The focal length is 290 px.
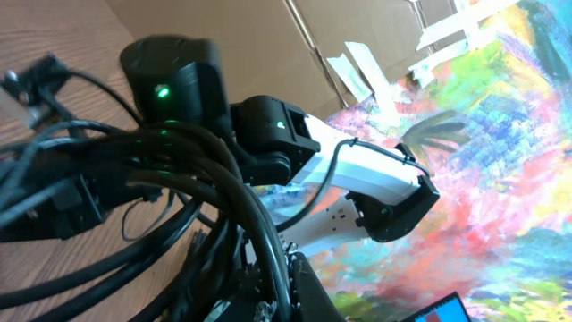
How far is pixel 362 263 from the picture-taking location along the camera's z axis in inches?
51.90

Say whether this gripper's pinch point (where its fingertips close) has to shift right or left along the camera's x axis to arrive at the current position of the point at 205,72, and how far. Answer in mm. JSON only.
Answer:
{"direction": "left", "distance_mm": 58}

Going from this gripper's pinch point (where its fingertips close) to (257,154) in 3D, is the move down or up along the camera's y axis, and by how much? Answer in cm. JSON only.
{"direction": "up", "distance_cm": 4.0}

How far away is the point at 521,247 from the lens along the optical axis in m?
1.280

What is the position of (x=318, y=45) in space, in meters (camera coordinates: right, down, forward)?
(0.095, -0.347, 0.865)

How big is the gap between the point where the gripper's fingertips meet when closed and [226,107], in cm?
16.4

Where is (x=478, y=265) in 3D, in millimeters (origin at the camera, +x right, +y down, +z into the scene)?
(888, 480, 1333)

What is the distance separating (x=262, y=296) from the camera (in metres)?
0.064

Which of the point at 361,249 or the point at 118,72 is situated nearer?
the point at 118,72

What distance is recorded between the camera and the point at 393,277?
4.478 feet

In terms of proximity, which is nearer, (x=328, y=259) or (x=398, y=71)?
(x=398, y=71)

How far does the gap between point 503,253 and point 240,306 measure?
64.24 inches

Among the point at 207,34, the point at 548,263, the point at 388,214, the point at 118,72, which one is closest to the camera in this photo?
the point at 388,214

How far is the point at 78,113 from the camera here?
0.523 m

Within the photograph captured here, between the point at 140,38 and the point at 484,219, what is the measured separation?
56.94 inches

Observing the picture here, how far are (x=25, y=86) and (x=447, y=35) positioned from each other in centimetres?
99.1

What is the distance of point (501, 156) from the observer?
1.075 meters

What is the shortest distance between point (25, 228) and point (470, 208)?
1367mm

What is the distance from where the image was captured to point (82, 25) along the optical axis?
0.652 meters

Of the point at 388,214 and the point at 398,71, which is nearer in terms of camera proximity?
the point at 388,214

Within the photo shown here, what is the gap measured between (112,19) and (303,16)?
52.3cm

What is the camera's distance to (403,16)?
835 mm

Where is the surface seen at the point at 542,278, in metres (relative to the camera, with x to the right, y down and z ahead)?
(1.208, 0.553, 1.362)

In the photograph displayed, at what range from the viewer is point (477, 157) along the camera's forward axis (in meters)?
1.078

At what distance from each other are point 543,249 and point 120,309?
5.382 feet

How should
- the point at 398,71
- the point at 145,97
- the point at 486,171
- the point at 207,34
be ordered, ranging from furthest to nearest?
the point at 486,171 > the point at 398,71 > the point at 207,34 > the point at 145,97

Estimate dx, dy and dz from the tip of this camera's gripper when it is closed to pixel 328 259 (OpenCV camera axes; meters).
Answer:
(0.187, 0.406, 1.205)
